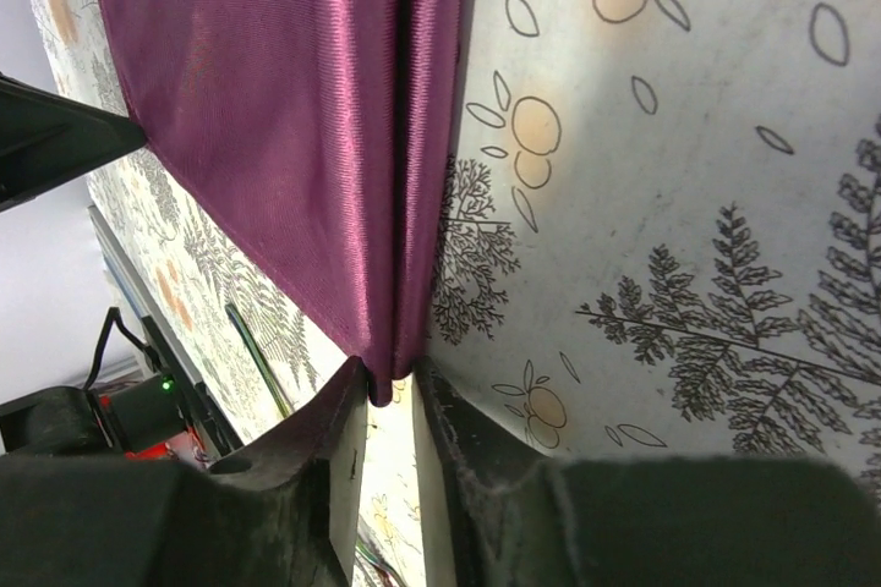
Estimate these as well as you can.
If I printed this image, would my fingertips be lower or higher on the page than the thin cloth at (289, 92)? lower
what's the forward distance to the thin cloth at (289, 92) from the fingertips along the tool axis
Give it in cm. 5
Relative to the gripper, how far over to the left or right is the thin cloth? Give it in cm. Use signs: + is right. -3
